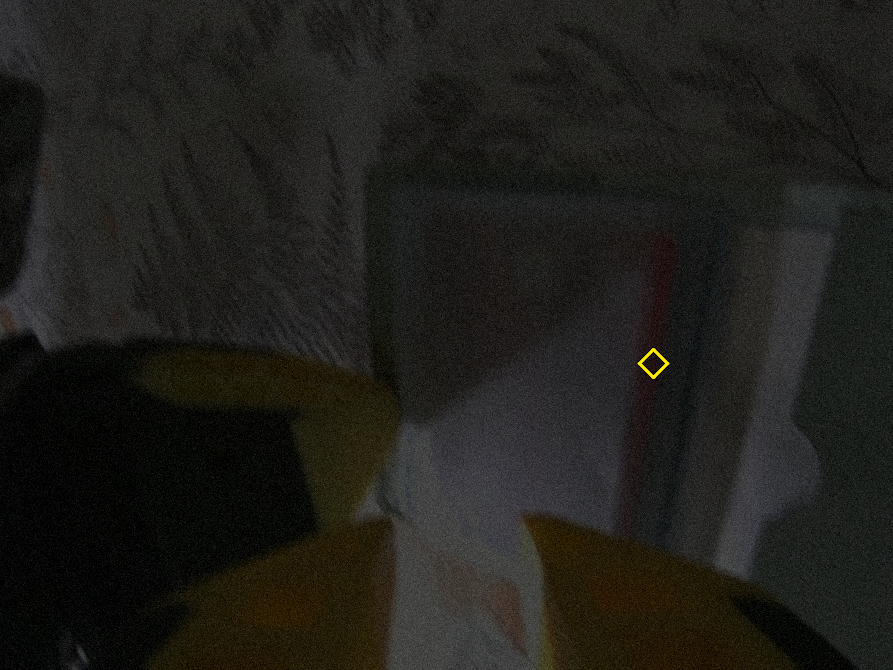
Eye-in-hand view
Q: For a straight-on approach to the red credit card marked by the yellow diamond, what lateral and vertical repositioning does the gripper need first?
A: 3.8 centimeters right / 2.2 centimeters up
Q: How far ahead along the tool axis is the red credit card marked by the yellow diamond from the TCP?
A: about 2.3 centimeters
